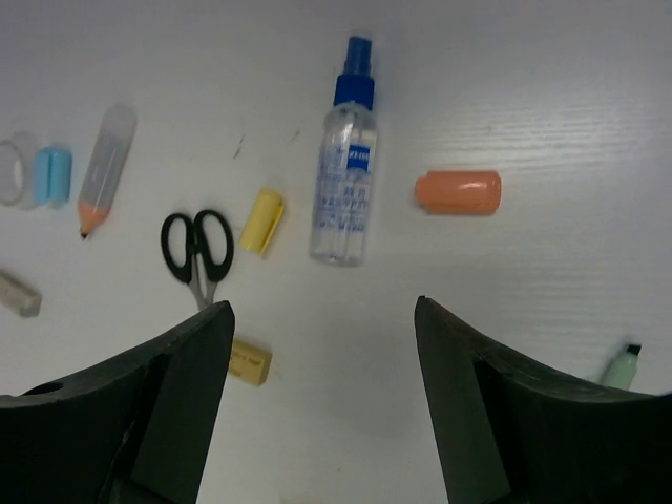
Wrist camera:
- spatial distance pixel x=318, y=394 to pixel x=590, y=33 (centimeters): 25.9
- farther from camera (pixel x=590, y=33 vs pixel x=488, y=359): pixel x=590, y=33
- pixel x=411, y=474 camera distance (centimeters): 26.2
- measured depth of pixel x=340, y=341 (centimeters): 26.8
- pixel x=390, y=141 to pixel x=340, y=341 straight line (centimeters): 12.9
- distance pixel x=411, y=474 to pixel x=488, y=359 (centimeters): 20.9
